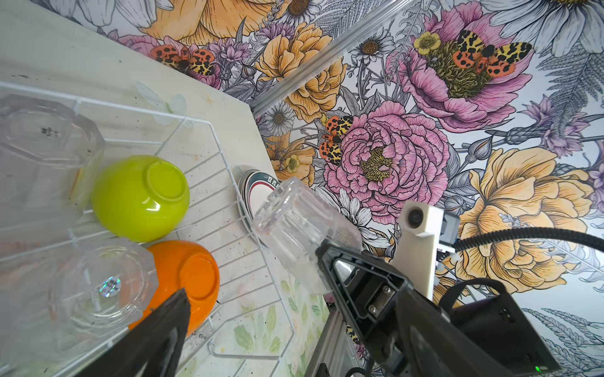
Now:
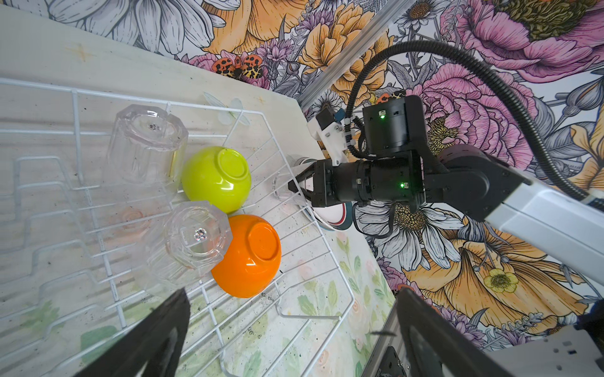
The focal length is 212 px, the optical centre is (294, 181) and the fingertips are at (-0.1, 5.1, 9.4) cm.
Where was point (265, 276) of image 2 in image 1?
[199, 315]
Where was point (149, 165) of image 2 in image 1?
[35, 186]
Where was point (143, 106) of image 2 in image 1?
[33, 100]
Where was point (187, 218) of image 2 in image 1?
[92, 264]
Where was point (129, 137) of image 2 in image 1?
[2, 146]
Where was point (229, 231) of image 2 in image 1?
[153, 273]
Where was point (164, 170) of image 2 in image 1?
[61, 193]
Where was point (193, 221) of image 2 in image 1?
[101, 269]
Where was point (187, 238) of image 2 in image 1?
[88, 294]
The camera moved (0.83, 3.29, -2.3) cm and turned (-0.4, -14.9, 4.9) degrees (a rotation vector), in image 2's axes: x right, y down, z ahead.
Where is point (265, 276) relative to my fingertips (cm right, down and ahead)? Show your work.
Match in image 1: (199, 315)
Lens distortion: small
Without the rotation = (199, 315) rotated by (0.4, 14.9, -4.9) degrees = (270, 309)
Disparity in y = 309 − 276 = 33 px
Pixels from centre = 309 − 181 = 128 px
Depth = (focal length × move down − pixels from centre × move ahead) / disparity = (212 × 3.29 − 128 × (-2.3)) / 33 = (697.48 − (-294.4)) / 33 = 991.88 / 33 = 30.1 cm
Right of the camera ≈ -4.0 cm
Down from the camera ≈ 12.6 cm
From the fingertips = (right, down, depth) − fingertips = (-4.0, 12.6, 30.1) − (-0.1, 5.1, 9.4) = (-3.9, 7.5, 20.7) cm
Between the fingers? no
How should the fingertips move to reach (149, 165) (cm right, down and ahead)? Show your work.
Match in image 1: (35, 186)
Lens distortion: small
Without the rotation = (35, 186) rotated by (0.4, 14.9, -4.9) degrees = (142, 199)
Disparity in y = 199 − 165 = 34 px
Pixels from centre = 199 − 181 = 18 px
Depth = (focal length × move down − pixels from centre × move ahead) / disparity = (212 × 3.29 − 18 × (-2.3)) / 34 = (697.48 − (-41.4)) / 34 = 738.88 / 34 = 21.7 cm
Right of the camera = (x − centre x) × depth / focal length = (149 − 294) × 21.7 / 212 = -14.8 cm
Down from the camera = (y − centre y) × depth / focal length = (165 − 181) × 21.7 / 212 = -1.6 cm
From the fingertips = (right, down, depth) − fingertips = (-14.8, -1.6, 21.7) − (-0.1, 5.1, 9.4) = (-14.7, -6.7, 12.3) cm
Between the fingers? no
